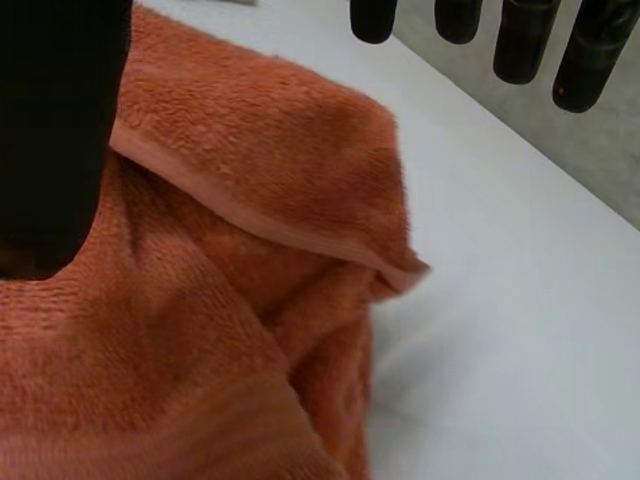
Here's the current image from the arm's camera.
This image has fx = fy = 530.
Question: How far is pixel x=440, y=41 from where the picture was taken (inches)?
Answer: 28.1 in

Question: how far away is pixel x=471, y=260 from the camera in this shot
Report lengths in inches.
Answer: 14.7 in

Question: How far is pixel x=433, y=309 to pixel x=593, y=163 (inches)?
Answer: 16.9 in

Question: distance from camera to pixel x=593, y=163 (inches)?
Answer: 24.4 in

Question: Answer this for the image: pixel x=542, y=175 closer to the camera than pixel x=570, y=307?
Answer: no

